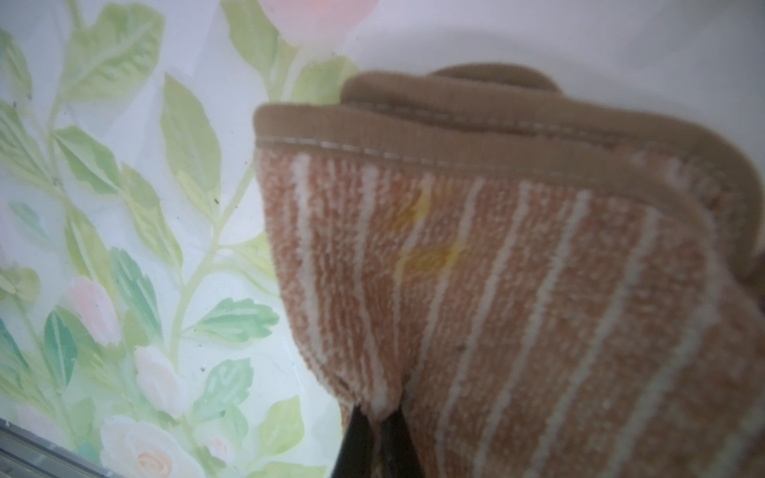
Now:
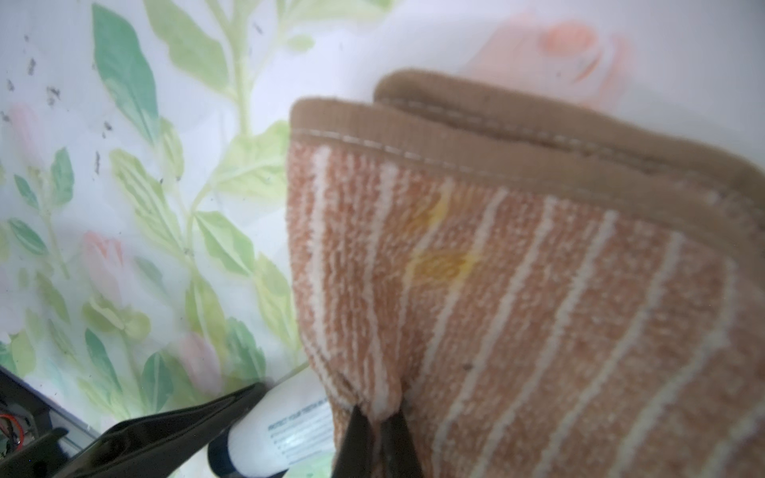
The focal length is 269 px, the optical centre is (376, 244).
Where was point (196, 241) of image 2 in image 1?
[60, 166]
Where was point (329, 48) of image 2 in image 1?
out of view
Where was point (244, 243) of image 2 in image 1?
[105, 156]
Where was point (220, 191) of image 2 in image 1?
[69, 101]
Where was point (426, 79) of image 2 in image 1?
moved
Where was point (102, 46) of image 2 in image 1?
out of view
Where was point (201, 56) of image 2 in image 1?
out of view
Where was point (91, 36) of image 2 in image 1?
out of view
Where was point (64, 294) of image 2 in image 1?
out of view
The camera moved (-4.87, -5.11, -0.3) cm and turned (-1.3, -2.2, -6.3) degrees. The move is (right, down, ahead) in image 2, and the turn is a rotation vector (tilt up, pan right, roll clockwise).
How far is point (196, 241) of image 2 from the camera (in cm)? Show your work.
Same point in image 1: (60, 166)
Lens distortion: small
Without the rotation = (60, 166) rotated by (1.3, 2.2, 6.3) degrees = (91, 130)
Disparity in y = 130 - 241 = -111 px
Pixels from centre = 130 - 244 = -114 px
Depth = (focal length · move down - pixels from centre · move ahead) / disparity = (269 · (-5.11) - (-114) · (-0.3)) / (-111) = (-1374.59 - 34.2) / (-111) = -1408.79 / (-111) = 12.7 cm
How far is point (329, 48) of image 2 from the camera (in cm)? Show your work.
Same point in image 1: out of view, so can't triangulate
Depth by eye ≈ 9.2 cm
